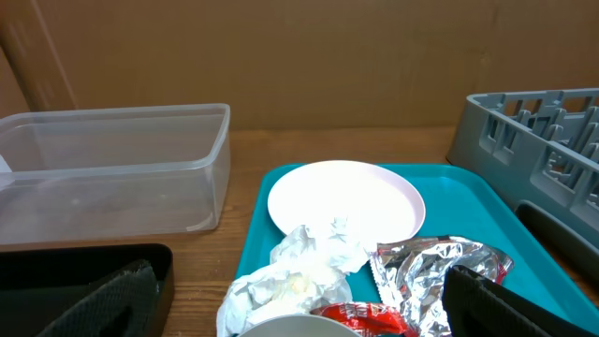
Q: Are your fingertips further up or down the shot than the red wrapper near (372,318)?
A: up
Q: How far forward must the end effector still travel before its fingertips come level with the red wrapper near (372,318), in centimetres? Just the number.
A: 9.0
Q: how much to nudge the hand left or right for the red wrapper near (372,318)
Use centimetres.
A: 5.7 right
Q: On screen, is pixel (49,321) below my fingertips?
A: yes
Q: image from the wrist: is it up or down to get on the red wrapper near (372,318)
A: down
